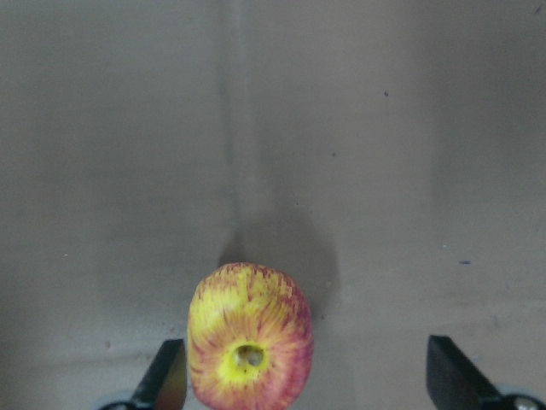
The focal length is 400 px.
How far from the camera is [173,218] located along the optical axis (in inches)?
9.23

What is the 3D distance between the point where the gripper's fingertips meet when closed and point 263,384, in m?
0.029

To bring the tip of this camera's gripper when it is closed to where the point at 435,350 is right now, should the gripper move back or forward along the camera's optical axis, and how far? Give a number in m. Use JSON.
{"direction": "back", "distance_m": 0.023}

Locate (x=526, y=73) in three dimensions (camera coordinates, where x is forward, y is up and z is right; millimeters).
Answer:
(233, 78, 150)

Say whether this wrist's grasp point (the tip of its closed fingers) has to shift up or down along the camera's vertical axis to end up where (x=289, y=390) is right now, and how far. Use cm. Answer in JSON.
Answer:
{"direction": "down", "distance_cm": 2.3}

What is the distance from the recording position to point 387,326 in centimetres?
23.5

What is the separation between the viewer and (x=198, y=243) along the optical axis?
0.234m

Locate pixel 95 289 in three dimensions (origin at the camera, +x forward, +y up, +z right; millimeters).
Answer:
(236, -50, -106)

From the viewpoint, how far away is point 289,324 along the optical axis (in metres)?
0.173

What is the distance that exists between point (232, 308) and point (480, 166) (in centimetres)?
16.8

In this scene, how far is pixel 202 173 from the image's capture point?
0.234 meters

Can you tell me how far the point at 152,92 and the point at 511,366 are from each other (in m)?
0.269

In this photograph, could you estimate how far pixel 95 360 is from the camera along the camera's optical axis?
23.6 centimetres

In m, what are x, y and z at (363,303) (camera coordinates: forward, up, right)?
(0.235, -0.058, 0.053)

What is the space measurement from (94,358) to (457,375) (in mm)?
204

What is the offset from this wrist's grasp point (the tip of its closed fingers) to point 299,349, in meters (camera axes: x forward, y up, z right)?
(0.013, -0.005, -0.001)

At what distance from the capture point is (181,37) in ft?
0.762

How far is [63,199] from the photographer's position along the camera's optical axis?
236 millimetres

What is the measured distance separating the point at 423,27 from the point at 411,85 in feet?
0.114

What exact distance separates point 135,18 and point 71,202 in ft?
0.378

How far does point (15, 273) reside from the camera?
0.778ft

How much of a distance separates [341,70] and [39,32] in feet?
0.587
